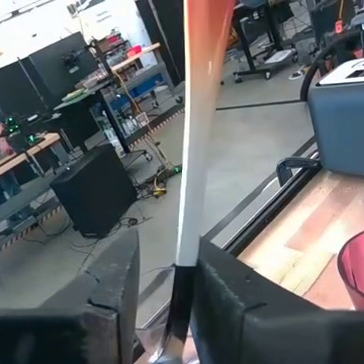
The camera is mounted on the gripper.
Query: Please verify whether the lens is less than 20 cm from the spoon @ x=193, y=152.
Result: yep
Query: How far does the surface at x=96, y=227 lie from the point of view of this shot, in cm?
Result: 252.1 cm
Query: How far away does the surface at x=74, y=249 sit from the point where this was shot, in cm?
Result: 258.5 cm
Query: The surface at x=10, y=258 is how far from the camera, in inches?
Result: 113.8 in
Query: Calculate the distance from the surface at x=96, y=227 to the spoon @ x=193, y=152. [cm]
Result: 255.4 cm
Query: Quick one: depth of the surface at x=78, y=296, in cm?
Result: 6.0 cm
